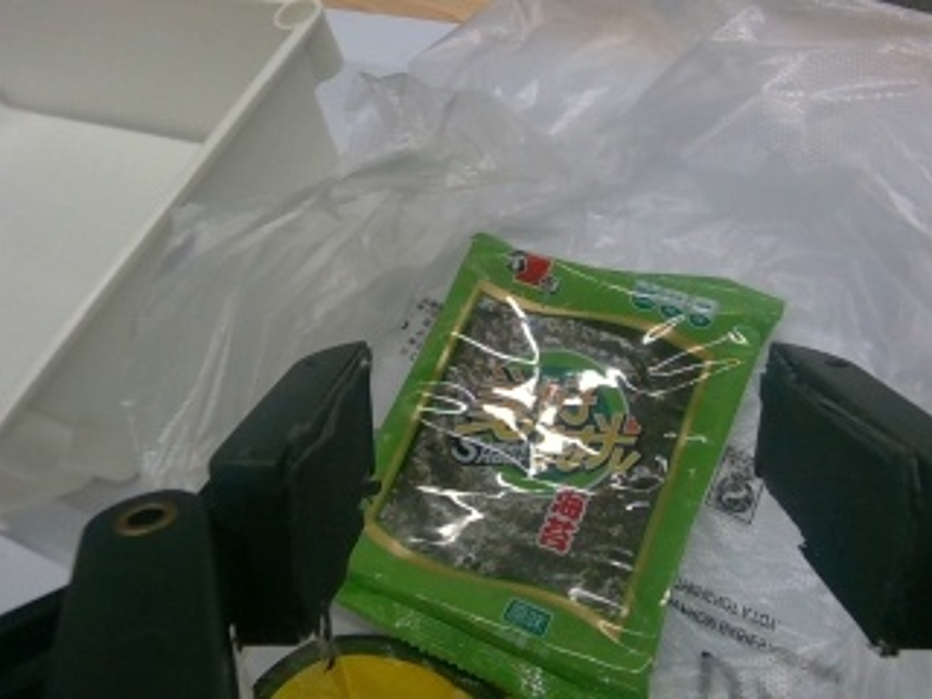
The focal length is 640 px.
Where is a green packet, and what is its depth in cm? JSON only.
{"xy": [551, 432], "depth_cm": 20.6}
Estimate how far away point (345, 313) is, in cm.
17.1
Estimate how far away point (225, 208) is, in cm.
16.1
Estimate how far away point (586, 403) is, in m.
0.209
